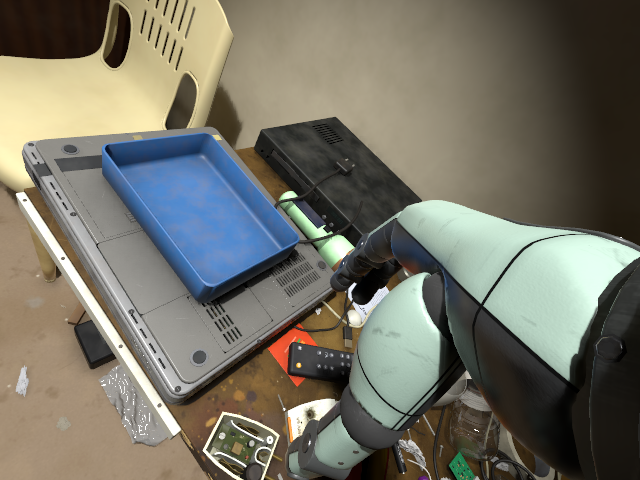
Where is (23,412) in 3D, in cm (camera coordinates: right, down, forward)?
(-73.3, 42.7, 77.9)

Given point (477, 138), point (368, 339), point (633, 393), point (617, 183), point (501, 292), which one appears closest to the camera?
point (633, 393)

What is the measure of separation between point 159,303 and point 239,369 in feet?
0.398

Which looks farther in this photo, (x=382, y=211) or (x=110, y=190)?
(x=382, y=211)

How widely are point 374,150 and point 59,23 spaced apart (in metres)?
1.020

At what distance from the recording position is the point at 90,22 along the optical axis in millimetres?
997

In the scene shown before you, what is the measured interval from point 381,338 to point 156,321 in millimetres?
304

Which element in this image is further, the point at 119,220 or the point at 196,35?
the point at 196,35

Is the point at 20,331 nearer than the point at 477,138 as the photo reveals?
No

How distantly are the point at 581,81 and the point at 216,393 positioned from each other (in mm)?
795

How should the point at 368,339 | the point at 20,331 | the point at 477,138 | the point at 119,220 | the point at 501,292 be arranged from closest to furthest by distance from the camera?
the point at 501,292 < the point at 368,339 < the point at 119,220 < the point at 477,138 < the point at 20,331

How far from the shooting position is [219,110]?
1234 mm

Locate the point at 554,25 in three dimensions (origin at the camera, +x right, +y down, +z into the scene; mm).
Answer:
(433, -396, 581)

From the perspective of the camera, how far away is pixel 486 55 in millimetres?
659

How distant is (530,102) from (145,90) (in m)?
1.026

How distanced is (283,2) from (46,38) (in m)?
0.729

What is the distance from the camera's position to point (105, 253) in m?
0.341

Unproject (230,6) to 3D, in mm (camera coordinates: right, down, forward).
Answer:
(-290, -758, 1022)

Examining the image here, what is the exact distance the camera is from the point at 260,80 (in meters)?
1.054

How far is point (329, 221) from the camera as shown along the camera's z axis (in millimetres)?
584

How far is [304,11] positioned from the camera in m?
0.872

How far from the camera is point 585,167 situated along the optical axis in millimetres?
625

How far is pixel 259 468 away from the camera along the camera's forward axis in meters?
0.304
